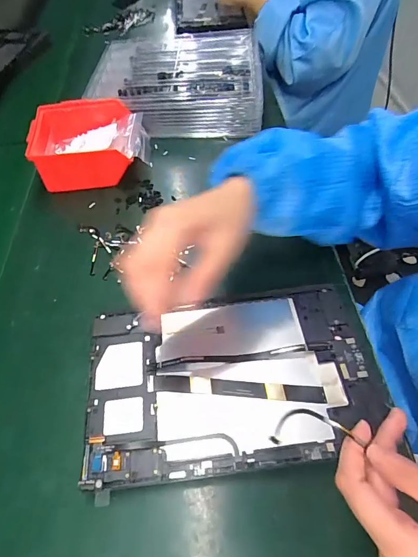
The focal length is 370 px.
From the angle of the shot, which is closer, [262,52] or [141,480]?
[141,480]

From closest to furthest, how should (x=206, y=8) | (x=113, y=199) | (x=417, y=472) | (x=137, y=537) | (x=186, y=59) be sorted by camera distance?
(x=417, y=472)
(x=137, y=537)
(x=113, y=199)
(x=186, y=59)
(x=206, y=8)

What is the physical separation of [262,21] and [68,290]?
25.39 inches

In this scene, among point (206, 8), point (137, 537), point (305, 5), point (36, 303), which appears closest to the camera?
point (137, 537)

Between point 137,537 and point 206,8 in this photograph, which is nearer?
point 137,537

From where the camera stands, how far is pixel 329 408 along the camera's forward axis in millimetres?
310

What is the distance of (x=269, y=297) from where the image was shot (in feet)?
1.236

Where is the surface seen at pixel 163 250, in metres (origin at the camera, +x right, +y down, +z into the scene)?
(-0.033, -0.021, 0.269)

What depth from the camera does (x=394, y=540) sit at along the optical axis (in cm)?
20.1

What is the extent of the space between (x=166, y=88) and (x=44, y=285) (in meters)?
0.340

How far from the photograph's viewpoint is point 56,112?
20.40 inches

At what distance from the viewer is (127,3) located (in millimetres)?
829

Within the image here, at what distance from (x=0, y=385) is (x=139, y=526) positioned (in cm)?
19.0

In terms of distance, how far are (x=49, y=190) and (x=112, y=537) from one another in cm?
40.8

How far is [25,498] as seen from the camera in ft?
1.032

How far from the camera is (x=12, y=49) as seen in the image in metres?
0.729

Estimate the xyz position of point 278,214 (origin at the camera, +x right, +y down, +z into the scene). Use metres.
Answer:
(0.059, -0.055, 0.315)

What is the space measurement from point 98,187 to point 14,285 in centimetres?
17.4

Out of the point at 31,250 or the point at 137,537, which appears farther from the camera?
the point at 31,250

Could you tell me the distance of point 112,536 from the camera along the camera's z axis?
28.5 cm

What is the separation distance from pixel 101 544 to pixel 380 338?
0.351 meters

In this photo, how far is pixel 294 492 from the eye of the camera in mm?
305

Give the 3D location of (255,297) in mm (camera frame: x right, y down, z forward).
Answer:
(46, 19, 375)
